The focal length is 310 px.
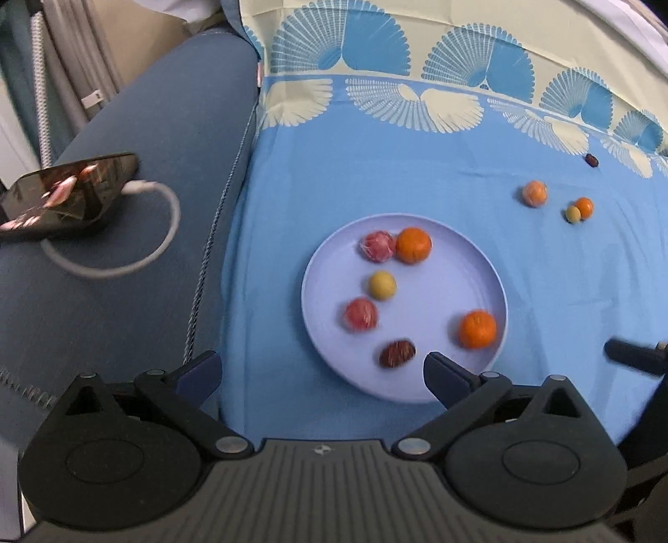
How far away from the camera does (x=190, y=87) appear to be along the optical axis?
0.993ft

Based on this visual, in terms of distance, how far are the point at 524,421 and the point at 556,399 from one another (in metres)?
0.029

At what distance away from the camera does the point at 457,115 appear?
19.04 inches

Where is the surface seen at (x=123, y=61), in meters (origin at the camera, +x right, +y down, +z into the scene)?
(-0.582, -0.626, 0.583)

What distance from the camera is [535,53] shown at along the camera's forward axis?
0.416 m

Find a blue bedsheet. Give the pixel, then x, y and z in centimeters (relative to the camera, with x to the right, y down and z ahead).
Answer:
[376,176], at (6.9, -13.9, 40.3)

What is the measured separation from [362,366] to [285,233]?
17.2 cm

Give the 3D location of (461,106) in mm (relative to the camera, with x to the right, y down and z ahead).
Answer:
(267, -336, 499)

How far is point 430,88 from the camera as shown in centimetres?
51.2

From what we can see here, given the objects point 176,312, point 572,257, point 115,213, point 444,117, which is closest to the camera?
point 115,213

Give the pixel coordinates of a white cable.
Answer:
[159, 251]

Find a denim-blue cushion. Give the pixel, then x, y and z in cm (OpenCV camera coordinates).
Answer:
(167, 146), at (-14.4, -12.1, 24.0)

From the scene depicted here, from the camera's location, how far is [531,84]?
1.554ft

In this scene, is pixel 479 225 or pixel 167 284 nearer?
pixel 167 284

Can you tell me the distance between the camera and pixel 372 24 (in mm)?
425

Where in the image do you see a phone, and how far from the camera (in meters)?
(67, 192), 0.163 meters

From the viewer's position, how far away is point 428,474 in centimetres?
5.0

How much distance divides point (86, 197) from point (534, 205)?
1.662 ft

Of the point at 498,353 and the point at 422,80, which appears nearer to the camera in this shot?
the point at 498,353

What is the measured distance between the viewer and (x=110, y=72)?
0.572 metres

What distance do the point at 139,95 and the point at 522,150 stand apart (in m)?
0.595
